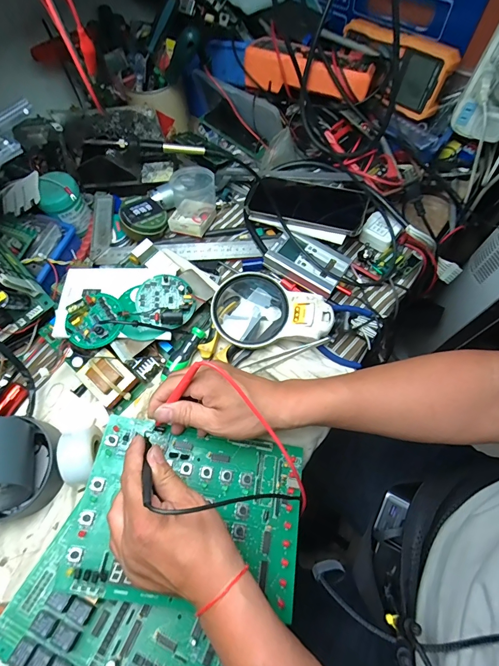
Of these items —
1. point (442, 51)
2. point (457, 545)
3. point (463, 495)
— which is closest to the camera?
point (457, 545)

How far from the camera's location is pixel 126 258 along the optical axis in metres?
0.50

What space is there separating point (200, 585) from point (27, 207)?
0.50 meters

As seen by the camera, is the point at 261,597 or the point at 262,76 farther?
the point at 262,76

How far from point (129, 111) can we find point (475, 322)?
0.80 m

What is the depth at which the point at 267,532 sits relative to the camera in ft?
1.19

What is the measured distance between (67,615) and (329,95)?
673 mm

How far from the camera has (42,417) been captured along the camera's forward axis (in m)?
0.44

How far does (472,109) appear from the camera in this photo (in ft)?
1.65

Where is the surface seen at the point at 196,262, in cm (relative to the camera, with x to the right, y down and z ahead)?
(-7.6, -10.2, 51.7)

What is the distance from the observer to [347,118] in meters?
0.51

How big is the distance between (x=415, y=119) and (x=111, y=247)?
49.3 cm

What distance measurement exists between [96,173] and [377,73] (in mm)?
446

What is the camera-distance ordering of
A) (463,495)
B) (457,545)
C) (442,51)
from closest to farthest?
(457,545) → (463,495) → (442,51)

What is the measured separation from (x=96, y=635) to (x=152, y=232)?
464mm

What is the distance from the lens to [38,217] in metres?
0.50

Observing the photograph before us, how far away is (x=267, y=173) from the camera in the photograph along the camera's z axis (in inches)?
21.11

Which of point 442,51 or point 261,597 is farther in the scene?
point 442,51

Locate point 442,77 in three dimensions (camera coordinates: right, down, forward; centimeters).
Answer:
(26.5, -34.9, 48.9)

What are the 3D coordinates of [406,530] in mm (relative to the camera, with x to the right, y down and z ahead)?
(162, 205, 370)

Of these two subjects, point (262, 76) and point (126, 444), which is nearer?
point (126, 444)

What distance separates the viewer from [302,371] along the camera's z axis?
434 mm

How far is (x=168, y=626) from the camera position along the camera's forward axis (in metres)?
0.34
